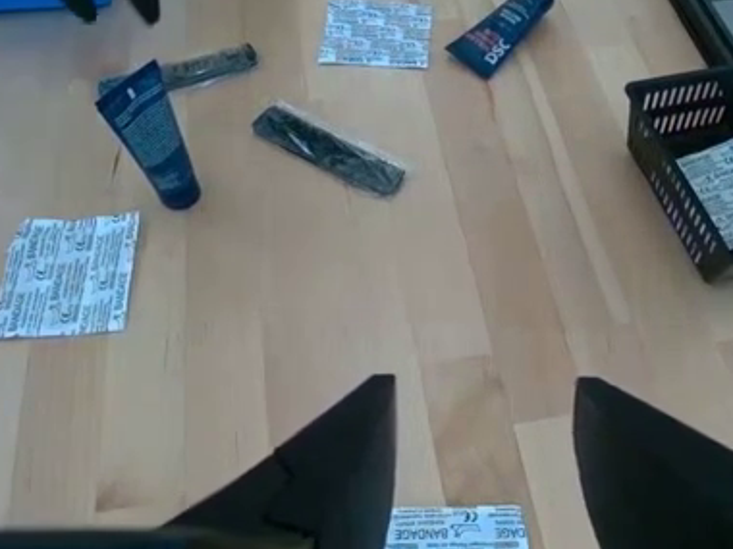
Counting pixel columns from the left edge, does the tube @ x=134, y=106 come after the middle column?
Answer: no
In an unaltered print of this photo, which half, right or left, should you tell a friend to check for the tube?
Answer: left
